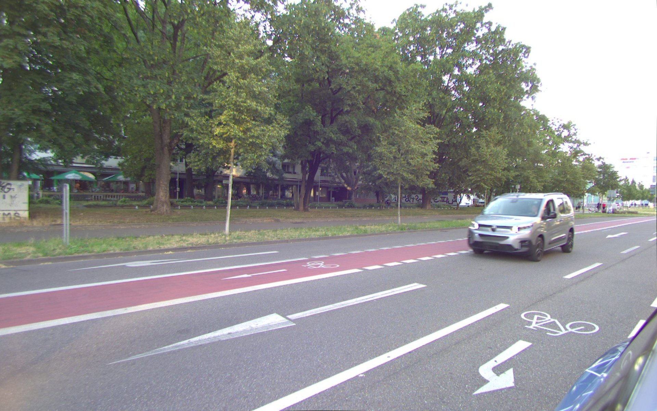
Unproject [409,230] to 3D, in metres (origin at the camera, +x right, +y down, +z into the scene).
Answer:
(4.30, 1.39, 17.04)

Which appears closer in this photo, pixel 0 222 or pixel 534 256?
pixel 534 256

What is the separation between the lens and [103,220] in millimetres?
14325

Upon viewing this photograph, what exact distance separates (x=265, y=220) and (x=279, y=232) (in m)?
5.17

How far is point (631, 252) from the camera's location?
10515mm

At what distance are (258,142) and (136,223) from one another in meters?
6.85

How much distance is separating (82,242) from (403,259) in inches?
364

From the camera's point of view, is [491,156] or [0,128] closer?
[0,128]

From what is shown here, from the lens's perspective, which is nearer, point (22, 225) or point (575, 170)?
point (22, 225)

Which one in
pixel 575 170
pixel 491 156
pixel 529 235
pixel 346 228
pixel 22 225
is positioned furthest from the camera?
pixel 575 170

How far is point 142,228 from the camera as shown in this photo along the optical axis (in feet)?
45.0

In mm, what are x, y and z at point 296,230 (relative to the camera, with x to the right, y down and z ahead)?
(-1213, 1235, 15008)

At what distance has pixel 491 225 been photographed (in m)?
9.36

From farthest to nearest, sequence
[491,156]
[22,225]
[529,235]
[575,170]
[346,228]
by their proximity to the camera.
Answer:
[575,170]
[491,156]
[346,228]
[22,225]
[529,235]

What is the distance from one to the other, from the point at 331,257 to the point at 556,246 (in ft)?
21.4

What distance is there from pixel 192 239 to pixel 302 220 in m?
8.92

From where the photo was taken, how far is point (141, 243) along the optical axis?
980 cm

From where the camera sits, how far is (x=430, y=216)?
1103 inches

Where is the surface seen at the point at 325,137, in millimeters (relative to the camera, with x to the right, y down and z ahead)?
(85, -3253, 17821)

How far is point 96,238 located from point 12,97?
4685 mm

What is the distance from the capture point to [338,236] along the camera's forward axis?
13955 mm

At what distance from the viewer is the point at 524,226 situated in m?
9.01

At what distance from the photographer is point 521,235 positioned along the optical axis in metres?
8.79
